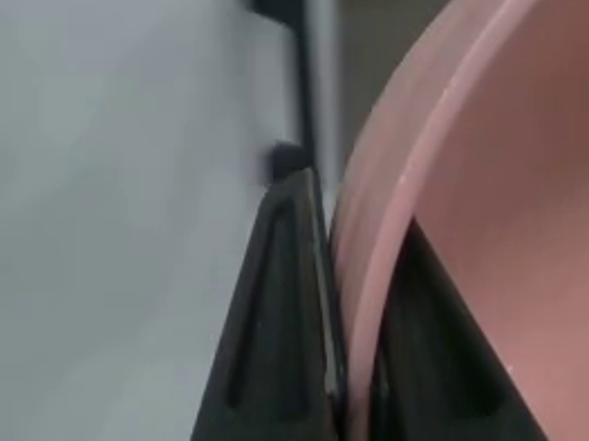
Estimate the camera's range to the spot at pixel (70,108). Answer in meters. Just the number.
0.208

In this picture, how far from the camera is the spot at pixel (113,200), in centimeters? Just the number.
23.8

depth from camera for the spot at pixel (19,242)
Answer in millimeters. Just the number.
217

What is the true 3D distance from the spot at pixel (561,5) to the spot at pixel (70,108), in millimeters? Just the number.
137

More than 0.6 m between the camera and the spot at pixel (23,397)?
No.

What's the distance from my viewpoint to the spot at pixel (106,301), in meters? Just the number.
0.259

